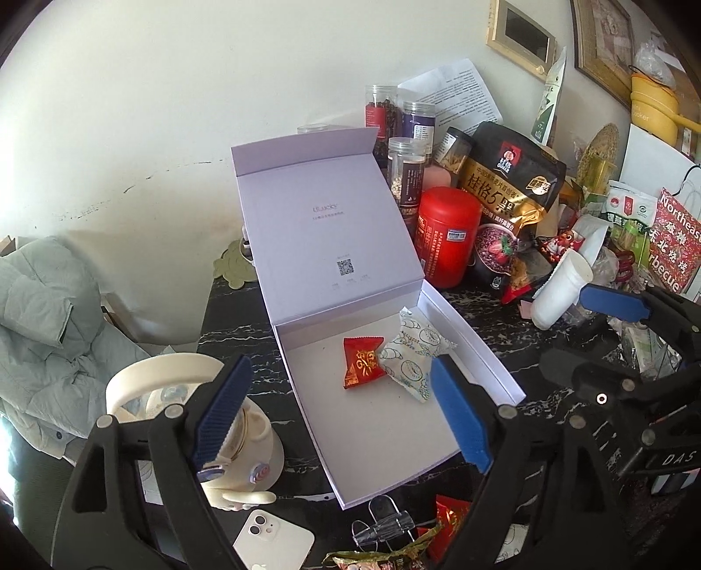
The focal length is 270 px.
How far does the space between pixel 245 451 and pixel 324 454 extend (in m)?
0.127

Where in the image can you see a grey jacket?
(48, 333)

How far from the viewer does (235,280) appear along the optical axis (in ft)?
1.560

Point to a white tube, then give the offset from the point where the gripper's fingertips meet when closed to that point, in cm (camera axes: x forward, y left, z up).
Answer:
(561, 290), offset (18.3, -33.8, 2.1)

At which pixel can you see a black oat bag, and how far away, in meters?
(511, 193), 0.351 meters

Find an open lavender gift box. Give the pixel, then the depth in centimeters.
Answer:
[408,443], 25.6 centimeters

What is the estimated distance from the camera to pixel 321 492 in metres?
0.218

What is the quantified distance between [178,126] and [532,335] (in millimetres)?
746

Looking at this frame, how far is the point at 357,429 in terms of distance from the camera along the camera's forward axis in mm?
273

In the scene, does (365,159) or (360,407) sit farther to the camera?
(365,159)

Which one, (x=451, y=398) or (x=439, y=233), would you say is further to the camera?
(x=439, y=233)

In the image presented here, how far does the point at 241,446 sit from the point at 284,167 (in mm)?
367

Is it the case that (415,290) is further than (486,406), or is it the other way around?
(415,290)

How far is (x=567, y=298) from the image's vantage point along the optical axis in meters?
0.307

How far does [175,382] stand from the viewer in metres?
0.114

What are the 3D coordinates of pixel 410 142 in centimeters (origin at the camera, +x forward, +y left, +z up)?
(36.0, -10.3, 20.9)

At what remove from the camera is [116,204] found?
446 mm

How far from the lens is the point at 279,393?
0.311m

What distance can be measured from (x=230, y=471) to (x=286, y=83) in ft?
1.814

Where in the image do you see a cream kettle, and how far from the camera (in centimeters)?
(256,443), 16.8 centimeters

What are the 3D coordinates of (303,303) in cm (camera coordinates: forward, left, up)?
(33.5, 4.9, -2.8)

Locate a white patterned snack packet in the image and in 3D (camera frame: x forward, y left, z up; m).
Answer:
(410,358), at (0.298, -0.079, -0.090)

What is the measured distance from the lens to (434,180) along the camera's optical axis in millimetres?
422
